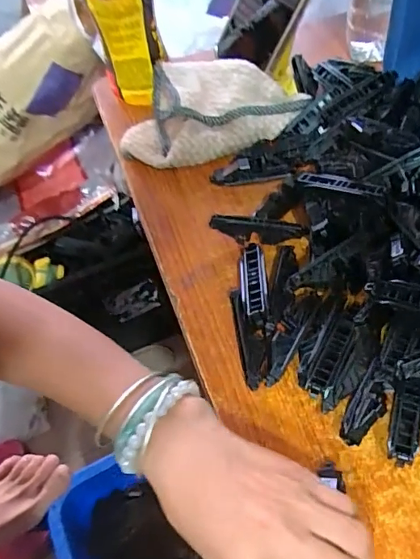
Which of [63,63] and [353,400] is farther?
[63,63]

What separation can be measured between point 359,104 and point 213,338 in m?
0.257

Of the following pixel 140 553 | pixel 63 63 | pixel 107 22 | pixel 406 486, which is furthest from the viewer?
pixel 63 63

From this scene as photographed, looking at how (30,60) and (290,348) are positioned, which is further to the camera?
(30,60)

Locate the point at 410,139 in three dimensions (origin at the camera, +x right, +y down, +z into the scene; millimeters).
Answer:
(175, -121, 390)

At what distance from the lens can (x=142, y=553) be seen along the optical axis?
632 mm

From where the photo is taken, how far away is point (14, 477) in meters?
0.527

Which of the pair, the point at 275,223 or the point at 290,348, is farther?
the point at 275,223

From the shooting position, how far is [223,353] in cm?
34.5

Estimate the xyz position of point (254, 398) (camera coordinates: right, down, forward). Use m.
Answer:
(0.032, 0.086, 0.324)

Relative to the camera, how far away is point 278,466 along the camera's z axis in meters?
0.250

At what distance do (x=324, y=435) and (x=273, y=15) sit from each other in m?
0.481

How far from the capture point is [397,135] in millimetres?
394

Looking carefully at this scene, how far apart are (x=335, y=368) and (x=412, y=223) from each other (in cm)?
12.8

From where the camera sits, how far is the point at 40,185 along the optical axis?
0.961m

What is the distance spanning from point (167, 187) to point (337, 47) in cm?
28.5

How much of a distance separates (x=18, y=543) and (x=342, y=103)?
0.899 meters

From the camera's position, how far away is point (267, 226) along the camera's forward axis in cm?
39.7

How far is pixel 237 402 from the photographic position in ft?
1.068

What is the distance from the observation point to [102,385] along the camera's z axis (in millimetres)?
305

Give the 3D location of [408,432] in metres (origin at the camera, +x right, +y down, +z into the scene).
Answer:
(0.127, 0.099, 0.277)

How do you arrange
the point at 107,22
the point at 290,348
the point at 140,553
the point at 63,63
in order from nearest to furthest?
1. the point at 290,348
2. the point at 107,22
3. the point at 140,553
4. the point at 63,63
